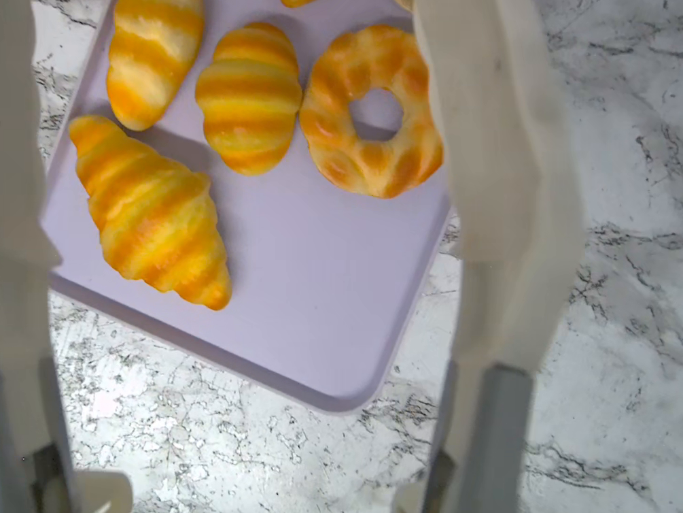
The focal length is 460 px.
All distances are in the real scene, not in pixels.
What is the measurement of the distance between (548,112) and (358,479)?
0.324 meters

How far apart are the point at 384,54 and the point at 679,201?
233mm

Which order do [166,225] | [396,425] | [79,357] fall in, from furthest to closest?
[396,425], [79,357], [166,225]

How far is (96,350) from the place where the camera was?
0.305 meters

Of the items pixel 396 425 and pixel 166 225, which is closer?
pixel 166 225

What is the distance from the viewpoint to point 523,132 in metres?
0.070

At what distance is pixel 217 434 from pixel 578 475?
259mm

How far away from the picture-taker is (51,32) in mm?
287

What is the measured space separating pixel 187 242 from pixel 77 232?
9.5cm

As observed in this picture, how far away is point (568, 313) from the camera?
0.365 meters

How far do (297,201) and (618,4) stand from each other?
257 mm

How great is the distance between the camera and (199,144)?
0.308 m

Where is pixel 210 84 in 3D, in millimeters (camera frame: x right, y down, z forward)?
(-83, -101, 272)

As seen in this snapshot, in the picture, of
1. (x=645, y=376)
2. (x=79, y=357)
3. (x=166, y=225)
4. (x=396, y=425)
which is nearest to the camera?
(x=166, y=225)

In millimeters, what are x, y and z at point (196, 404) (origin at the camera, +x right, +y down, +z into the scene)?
(-107, 100, 320)

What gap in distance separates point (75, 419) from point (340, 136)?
0.875 ft

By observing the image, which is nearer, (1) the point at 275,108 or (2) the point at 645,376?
(1) the point at 275,108

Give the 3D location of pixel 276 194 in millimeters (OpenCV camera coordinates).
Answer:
(-48, -42, 320)

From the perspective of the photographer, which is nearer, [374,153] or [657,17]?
[374,153]

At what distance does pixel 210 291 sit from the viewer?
28.9 centimetres

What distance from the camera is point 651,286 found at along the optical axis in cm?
37.5

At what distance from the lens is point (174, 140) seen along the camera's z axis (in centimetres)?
30.5

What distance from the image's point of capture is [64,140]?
0.951ft
